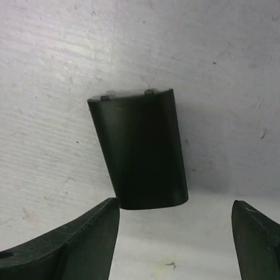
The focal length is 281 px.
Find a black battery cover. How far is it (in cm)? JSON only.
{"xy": [140, 151], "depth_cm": 13.0}
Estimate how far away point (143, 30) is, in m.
0.11
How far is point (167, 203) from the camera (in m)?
0.15
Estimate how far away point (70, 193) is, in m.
0.16
